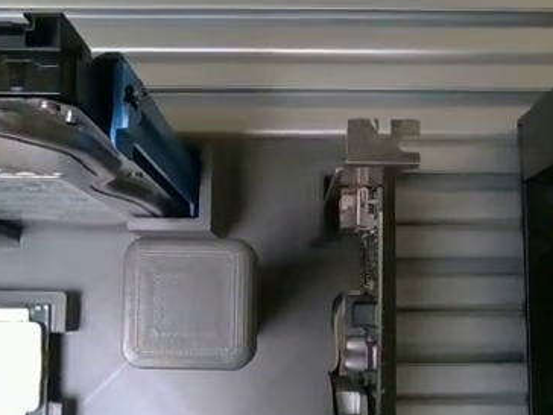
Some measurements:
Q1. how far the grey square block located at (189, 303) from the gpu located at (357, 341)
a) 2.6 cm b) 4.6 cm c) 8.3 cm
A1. c

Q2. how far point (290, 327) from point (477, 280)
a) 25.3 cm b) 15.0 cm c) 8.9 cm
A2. c

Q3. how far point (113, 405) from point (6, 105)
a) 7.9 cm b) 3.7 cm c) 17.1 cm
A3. c

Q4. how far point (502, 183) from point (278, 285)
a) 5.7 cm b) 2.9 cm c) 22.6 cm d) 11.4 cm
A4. d

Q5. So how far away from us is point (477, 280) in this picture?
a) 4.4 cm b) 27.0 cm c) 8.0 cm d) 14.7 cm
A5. b

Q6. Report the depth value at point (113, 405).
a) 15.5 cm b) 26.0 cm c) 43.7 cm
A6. b

